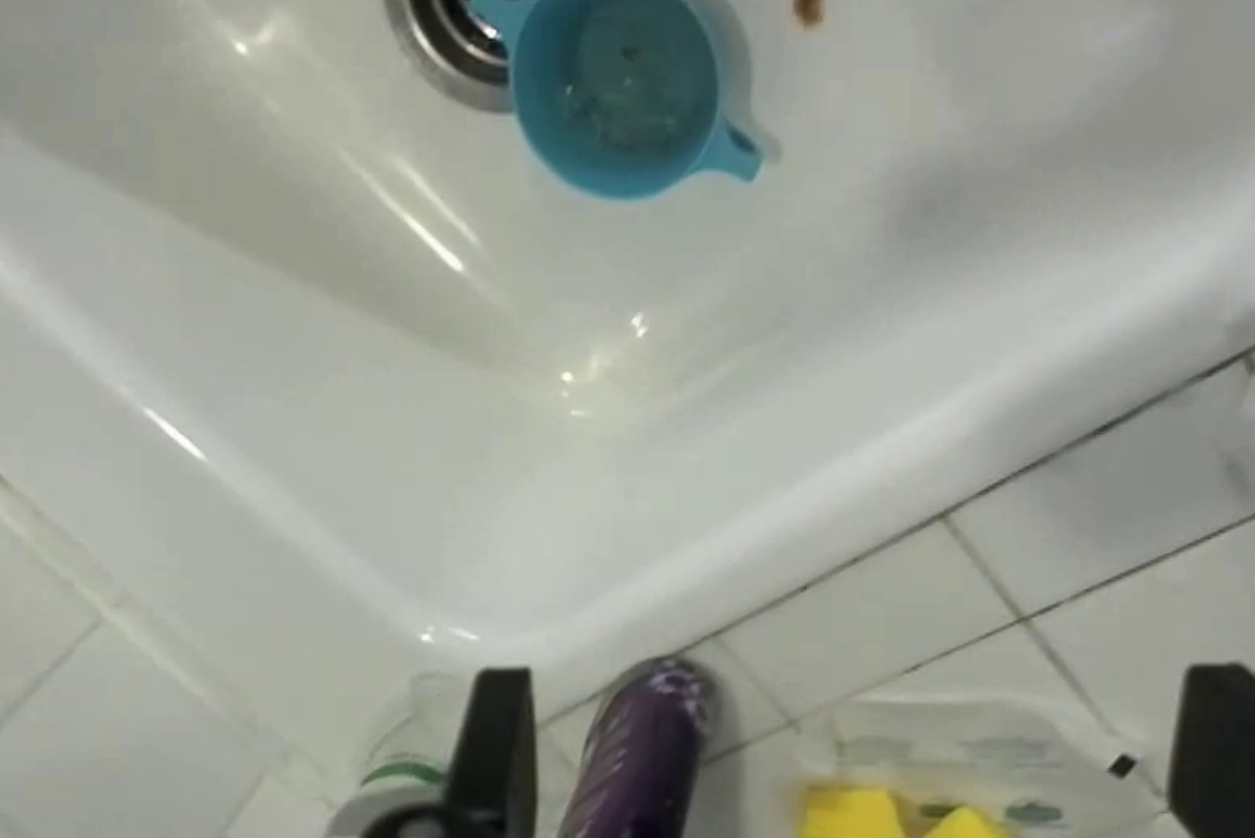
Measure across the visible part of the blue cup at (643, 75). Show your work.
Actual size ≈ 9.2 cm
Edge pixels: (515, 117), (720, 51)
Size in pixels = √((720 - 515)² + (117 - 51)²) = 215 px
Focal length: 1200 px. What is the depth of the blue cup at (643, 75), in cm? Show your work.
Depth = focal length × actual size / size in pixels = 1200 × 9.2 / 215 = 51.3 cm
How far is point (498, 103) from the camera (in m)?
0.569
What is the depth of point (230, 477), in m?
0.513
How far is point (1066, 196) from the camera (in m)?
0.456
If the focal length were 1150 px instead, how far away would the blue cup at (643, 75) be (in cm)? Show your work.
Depth = focal length × actual size / size in pixels = 1150 × 9.2 / 215 = 49.2 cm
